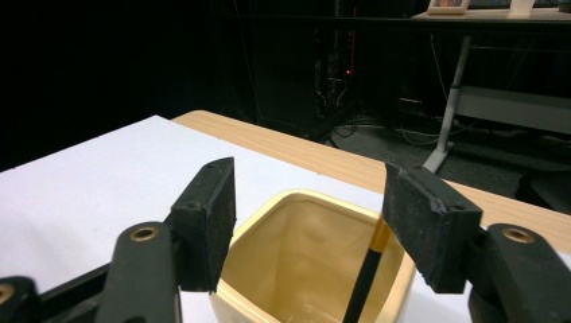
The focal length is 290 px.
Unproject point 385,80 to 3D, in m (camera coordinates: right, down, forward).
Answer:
(0.593, -0.476, 1.702)

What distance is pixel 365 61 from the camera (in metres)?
1.937

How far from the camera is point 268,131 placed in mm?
557

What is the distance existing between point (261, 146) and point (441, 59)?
153.1cm

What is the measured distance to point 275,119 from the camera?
1768mm

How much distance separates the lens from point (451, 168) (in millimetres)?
1461

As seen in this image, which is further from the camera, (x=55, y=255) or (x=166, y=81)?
(x=166, y=81)

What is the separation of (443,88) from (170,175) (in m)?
1.729

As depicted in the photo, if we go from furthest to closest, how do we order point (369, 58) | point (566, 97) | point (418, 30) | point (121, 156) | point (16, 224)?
1. point (369, 58)
2. point (566, 97)
3. point (418, 30)
4. point (121, 156)
5. point (16, 224)

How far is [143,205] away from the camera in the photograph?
355 mm

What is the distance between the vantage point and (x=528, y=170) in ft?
4.635

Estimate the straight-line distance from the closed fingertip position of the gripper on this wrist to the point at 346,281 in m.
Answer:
0.115

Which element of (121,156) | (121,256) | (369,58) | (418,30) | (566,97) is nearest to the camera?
(121,256)

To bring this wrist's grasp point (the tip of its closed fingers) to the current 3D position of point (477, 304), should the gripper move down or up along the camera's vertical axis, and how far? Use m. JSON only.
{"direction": "down", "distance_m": 0.024}

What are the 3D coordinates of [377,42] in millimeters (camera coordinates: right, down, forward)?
(560, -715, 1744)

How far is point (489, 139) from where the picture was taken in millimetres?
1681

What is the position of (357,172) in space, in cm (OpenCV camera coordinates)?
(10.5, 1.6, 41.8)

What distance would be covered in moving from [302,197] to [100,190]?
331 mm

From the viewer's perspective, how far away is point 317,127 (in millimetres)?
1741

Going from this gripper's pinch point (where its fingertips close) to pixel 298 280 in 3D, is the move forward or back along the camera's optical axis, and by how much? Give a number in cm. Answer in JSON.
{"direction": "forward", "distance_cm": 10.0}

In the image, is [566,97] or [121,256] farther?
[566,97]

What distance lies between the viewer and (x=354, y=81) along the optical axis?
2036 millimetres

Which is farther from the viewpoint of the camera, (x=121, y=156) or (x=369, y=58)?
(x=369, y=58)

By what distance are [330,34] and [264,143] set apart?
5.008 ft

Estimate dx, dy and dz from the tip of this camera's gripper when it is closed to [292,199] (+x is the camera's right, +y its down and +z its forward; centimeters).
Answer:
(-0.4, 1.5, 6.5)

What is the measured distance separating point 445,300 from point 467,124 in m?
1.711

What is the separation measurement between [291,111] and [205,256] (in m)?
1.660
